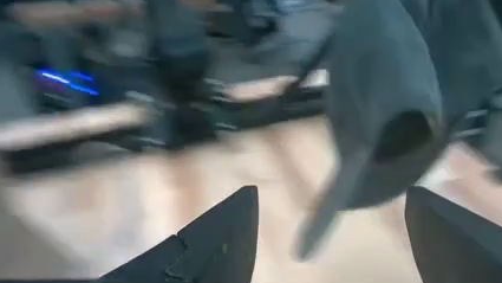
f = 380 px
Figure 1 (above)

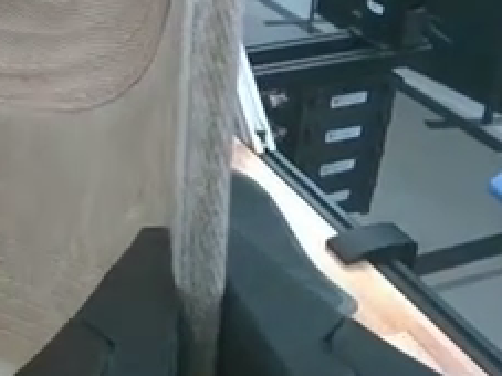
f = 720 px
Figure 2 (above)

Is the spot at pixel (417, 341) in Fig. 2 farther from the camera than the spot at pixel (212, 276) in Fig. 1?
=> yes
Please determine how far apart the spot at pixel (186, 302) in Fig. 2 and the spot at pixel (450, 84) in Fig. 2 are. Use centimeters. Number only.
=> 285.8
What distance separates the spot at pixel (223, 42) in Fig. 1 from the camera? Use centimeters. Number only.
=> 352.4
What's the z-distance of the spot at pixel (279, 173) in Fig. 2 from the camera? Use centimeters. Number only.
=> 61.9
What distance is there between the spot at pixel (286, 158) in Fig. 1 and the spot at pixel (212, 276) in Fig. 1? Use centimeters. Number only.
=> 47.7
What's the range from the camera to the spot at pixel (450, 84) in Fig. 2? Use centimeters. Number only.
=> 282.0
